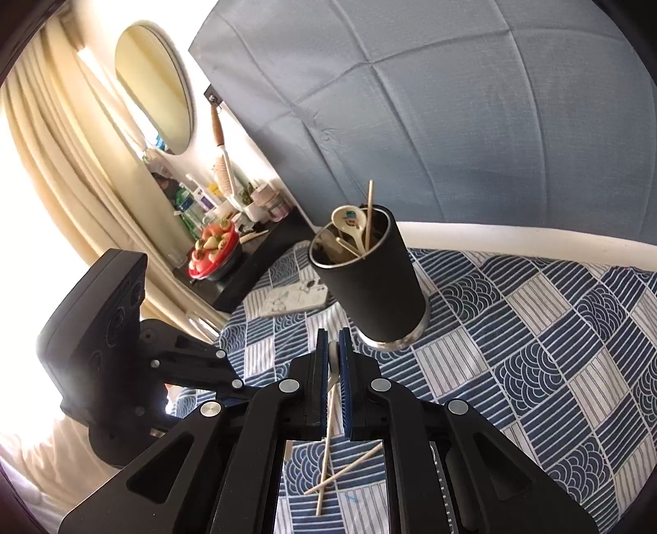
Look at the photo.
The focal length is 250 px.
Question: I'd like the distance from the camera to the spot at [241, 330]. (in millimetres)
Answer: 525 millimetres

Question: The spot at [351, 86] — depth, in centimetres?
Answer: 30.8 centimetres

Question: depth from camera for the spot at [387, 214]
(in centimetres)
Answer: 26.7 centimetres

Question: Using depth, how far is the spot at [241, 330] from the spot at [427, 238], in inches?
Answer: 16.9 inches

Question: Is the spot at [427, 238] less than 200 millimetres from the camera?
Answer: No

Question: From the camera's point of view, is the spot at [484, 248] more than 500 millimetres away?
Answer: No

